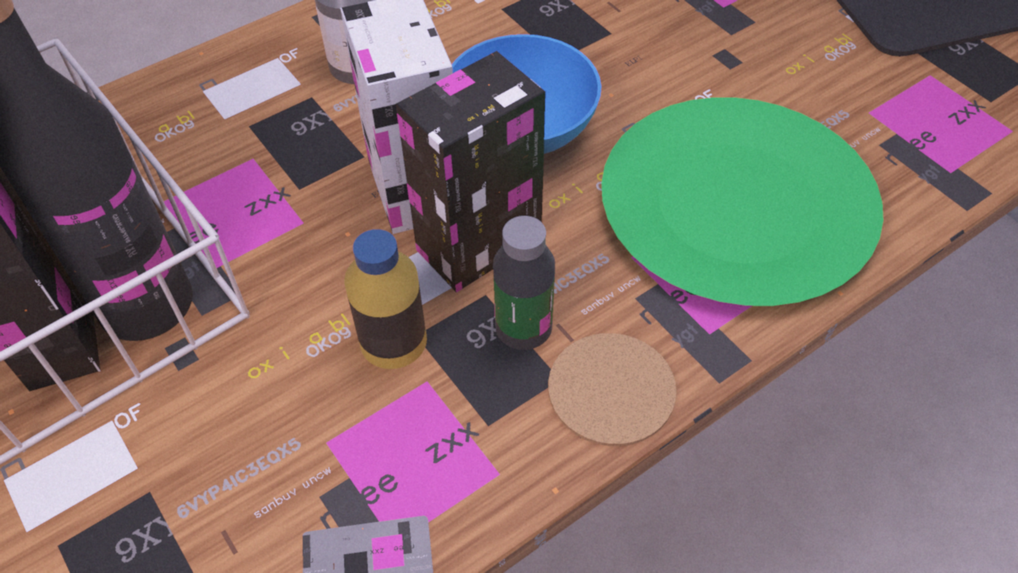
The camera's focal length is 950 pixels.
(1) Which one is more distant from the lens: the plate near [742, 201] or the coaster near [611, 389]? Reply in plain English.
Solution: I think the plate.
(2) Pick the nearer of the box near [472, 163] and the surface at [406, 225]. Reply in plain English.
Solution: The box near [472, 163], I think.
(3) Need the closer of the surface at [214, 89] and the bottle near [385, 301] to the camera. Reply in plain English.
Solution: The bottle near [385, 301] is closer.
(4) camera to the surface at [944, 341] distance pls
I need it in millimeters. Reply in plain English.
Solution: The surface at [944, 341] sits about 1745mm away.
(5) Next, the distance between the bottle near [385, 301] and the box near [472, 163]. I need it in millimeters. Reply in plain English.
Solution: 114mm or so.
